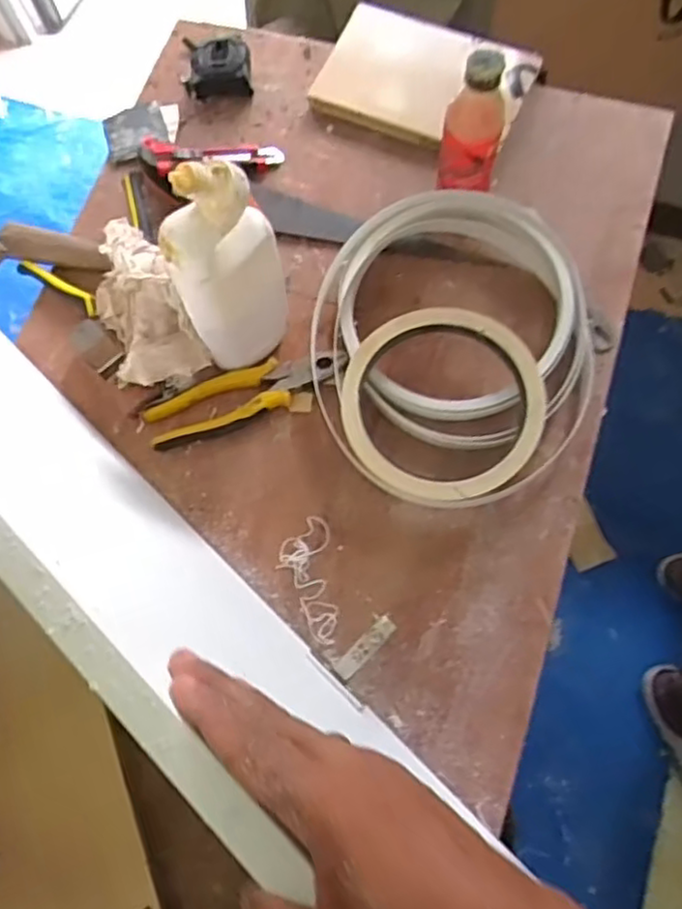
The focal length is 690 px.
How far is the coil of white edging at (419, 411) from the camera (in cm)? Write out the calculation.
Opposite edges: (451, 190), (451, 506)
True size across the view ≈ 31.2 cm
Apparent size = 506 - 190 = 316 px
Depth = focal length · true size / apparent size = 690 · 31.2 / 316 = 68.1 cm
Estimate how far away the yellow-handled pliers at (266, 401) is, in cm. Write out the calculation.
Opposite edges: (165, 449), (343, 356)
True size across the view ≈ 20.3 cm
Apparent size = √((343 - 165)² + (449 - 356)²) = 201 px
Depth = focal length · true size / apparent size = 690 · 20.3 / 201 = 69.7 cm
